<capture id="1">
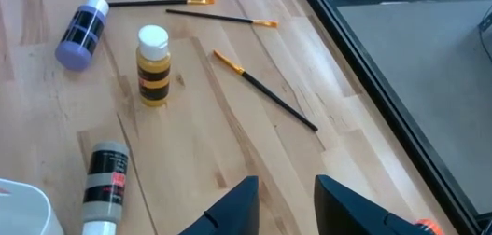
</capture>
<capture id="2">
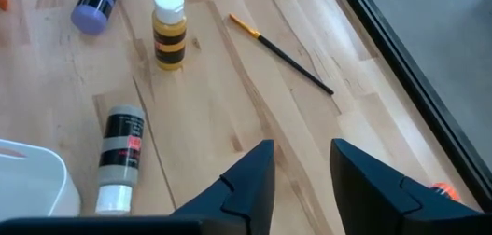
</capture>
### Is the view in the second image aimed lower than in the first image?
Yes.

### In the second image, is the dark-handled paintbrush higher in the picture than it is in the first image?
Yes.

